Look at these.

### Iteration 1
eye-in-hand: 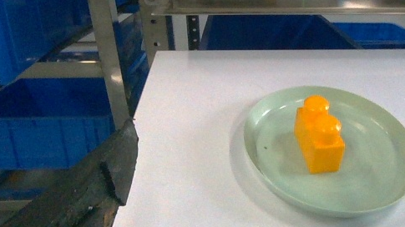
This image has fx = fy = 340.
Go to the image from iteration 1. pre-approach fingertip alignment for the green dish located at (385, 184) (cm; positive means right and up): (13.0, -19.4)
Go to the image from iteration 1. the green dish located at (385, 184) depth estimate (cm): 32.5

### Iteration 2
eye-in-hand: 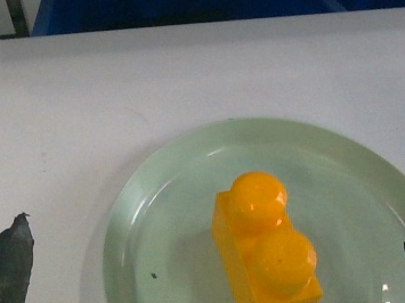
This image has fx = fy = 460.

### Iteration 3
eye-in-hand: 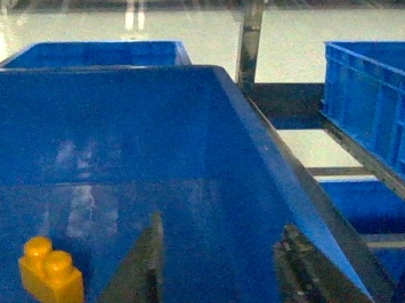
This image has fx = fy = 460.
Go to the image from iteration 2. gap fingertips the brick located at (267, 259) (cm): 9.9
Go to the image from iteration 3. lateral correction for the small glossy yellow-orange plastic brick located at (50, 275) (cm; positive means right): -12.3
